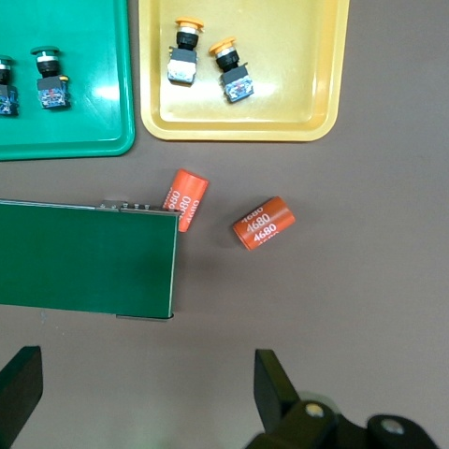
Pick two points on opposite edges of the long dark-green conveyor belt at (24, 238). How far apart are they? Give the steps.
True size ~ 15.0 cm
Opposite edges: (19, 305), (27, 202)
Size in the image = sqrt((27 - 19)**2 + (305 - 202)**2) = 103 px
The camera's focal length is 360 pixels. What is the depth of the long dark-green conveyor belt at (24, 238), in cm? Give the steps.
Depth = focal length * true size / size in the image = 360 * 15.0 / 103 = 52.4 cm
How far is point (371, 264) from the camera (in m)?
0.56
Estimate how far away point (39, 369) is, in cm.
14.8
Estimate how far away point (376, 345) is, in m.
0.59
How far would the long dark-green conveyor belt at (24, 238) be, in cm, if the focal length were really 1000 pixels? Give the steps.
Depth = focal length * true size / size in the image = 1000 * 15.0 / 103 = 145.6 cm
